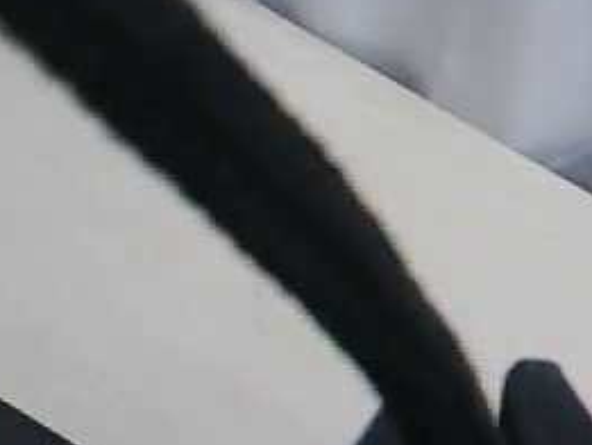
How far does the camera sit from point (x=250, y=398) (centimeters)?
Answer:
about 44.9 cm
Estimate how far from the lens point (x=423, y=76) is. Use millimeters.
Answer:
about 587 mm
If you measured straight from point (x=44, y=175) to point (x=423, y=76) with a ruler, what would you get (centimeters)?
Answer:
about 19.7 cm
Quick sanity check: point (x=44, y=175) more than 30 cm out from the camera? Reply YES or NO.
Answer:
YES
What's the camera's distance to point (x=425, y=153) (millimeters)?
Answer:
about 559 mm
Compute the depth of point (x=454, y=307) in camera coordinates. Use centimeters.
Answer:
about 49.0 cm
